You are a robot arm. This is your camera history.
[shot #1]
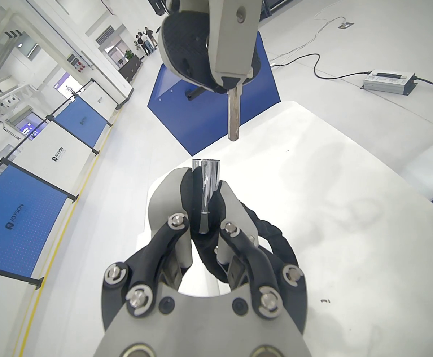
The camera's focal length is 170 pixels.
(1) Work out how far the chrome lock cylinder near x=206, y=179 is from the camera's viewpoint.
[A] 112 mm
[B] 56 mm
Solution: A
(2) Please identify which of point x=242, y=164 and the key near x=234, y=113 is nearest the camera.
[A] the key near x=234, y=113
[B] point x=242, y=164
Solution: A
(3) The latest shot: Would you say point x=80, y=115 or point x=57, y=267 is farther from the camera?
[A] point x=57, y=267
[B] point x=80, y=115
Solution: B
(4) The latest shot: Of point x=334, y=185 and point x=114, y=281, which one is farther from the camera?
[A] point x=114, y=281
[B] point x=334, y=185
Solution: B
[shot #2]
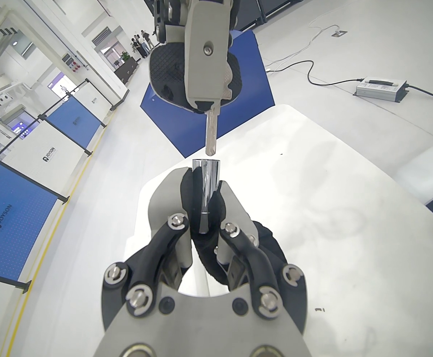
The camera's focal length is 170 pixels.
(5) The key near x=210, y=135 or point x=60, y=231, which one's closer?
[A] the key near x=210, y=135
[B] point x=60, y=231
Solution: A
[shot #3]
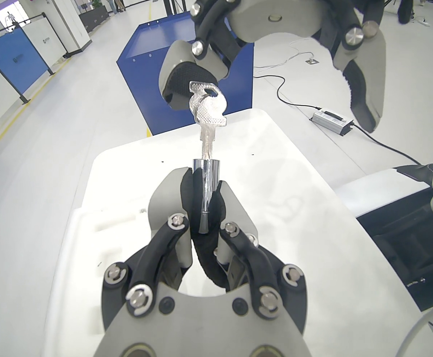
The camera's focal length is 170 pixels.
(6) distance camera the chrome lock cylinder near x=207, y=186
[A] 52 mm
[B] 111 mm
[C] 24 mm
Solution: B
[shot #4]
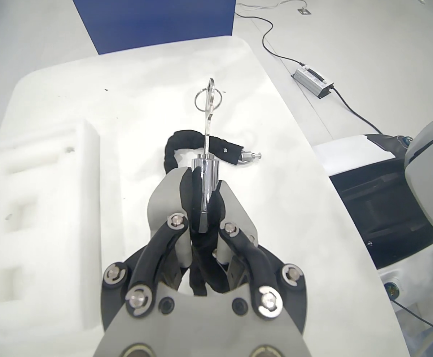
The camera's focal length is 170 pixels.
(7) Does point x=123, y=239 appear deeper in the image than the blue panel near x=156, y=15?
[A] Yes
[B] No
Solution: B
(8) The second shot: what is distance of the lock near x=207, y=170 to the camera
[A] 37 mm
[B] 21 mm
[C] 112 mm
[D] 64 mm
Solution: C
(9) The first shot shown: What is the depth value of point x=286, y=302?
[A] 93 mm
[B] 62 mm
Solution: B
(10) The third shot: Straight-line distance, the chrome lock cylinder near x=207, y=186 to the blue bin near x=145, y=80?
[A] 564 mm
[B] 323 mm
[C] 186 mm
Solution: A
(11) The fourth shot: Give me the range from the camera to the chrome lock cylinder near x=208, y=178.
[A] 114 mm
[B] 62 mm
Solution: A
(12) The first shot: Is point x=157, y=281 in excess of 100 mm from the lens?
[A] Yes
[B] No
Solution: B
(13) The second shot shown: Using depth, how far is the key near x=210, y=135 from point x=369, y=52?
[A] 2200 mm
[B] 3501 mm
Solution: A
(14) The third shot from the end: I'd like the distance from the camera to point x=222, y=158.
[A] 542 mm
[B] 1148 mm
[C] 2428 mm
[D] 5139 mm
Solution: A
